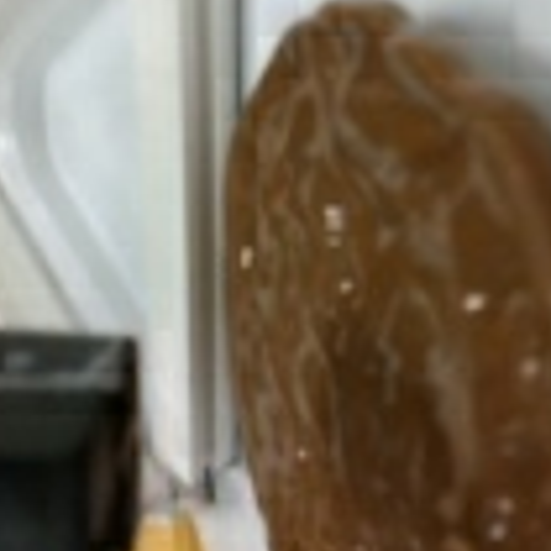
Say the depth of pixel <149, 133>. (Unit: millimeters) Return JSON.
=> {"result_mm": 95}
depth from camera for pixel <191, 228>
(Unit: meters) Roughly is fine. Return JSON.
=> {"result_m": 0.10}
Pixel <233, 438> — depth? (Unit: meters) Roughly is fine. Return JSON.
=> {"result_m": 0.11}
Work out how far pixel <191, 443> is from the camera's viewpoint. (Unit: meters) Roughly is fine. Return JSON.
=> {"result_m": 0.11}
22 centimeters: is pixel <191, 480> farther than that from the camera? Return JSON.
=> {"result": false}
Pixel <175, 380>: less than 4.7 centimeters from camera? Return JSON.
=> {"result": false}
